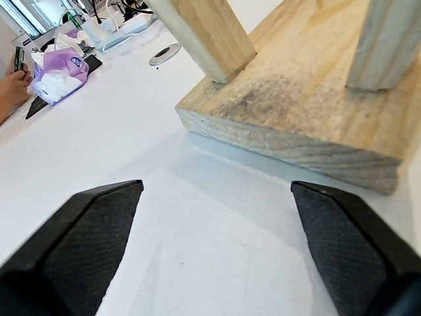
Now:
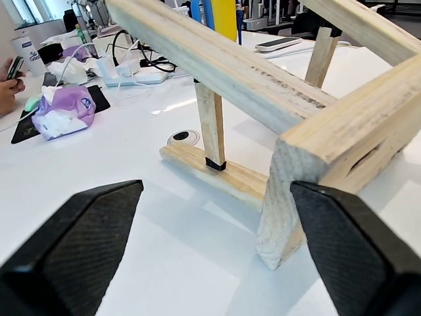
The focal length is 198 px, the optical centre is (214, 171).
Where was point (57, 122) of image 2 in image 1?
[53, 84]
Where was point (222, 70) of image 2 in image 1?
out of view
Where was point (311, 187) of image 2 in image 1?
on the gripper
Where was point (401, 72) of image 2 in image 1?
out of view
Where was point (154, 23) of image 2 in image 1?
out of view
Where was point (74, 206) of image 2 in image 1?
on the gripper
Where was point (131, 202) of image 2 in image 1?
on the gripper
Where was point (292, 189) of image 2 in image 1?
on the gripper
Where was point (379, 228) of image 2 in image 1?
on the gripper
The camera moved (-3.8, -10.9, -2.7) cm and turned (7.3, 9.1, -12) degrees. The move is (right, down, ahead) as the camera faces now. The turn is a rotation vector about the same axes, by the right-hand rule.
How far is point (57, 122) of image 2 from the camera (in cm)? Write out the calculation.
Match in image 1: (53, 84)
Lens distortion: small
Corrected for the turn = (53, 84) rotated by (-7.3, -9.1, 12) degrees = (28, 65)
Disparity in y = 65 - 122 = -57 px
Pixels from centre = 65 - 171 = -106 px
Depth = (focal length * move down - pixels from centre * move ahead) / disparity = (198 * (-10.9) - (-106) * (-2.7)) / (-57) = (-2158.2 - 286.2) / (-57) = -2444.4 / (-57) = 42.9 cm
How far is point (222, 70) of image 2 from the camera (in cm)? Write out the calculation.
Match in image 1: out of view, so can't triangulate
Estimated depth: about 11.6 cm
